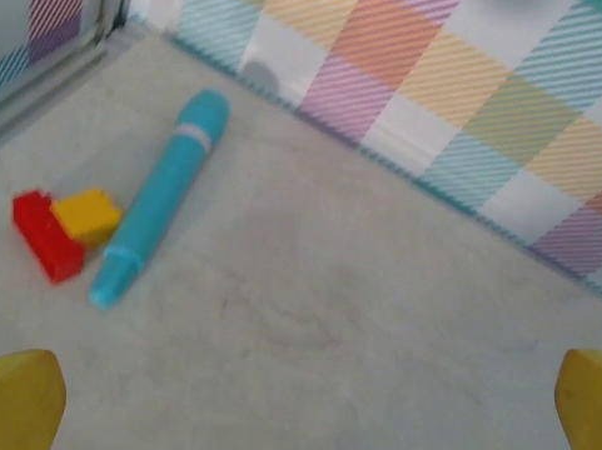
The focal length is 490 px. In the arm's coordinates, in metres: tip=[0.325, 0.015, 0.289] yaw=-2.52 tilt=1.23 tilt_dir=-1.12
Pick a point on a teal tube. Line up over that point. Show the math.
Teal tube: pixel (203, 118)
Where the gripper would land: below the picture
Gap right in the picture ≈ -0.001 m
Gap up in the picture ≈ 0.320 m
Picture right, in the arm's axes = (cos(yaw), sin(yaw)) = (cos(-2.52), sin(-2.52)) = (-0.813, -0.582)
Picture up, in the arm's axes = (-sin(yaw), cos(yaw)) = (0.582, -0.813)
Move = gap right × picture right + gap up × picture up = -0.001 × (-0.813, -0.582) + 0.320 × (0.582, -0.813) = (0.187, -0.260) m
Goal = tip + move = (0.325, 0.015) + (0.187, -0.260) = (0.512, -0.245) m
Distance to move = √(0.187² + (-0.260)²) = 0.320 m
Already lined up (within 0.02 m)? 0.320 ≥ 0.02, so no
